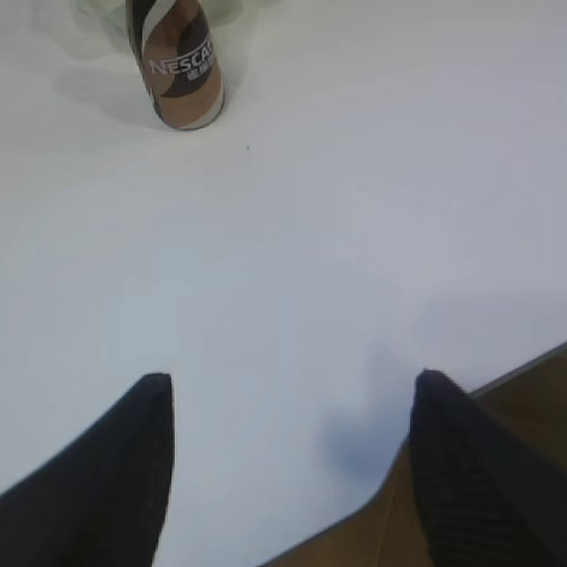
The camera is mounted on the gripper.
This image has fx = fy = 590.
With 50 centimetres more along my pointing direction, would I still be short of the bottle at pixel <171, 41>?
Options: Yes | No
No
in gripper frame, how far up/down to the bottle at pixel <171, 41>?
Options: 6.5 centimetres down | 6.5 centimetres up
6.5 centimetres up
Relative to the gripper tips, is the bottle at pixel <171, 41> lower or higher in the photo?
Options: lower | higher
higher
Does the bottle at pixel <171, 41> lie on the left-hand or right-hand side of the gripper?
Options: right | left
left
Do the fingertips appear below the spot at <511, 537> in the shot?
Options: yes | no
no
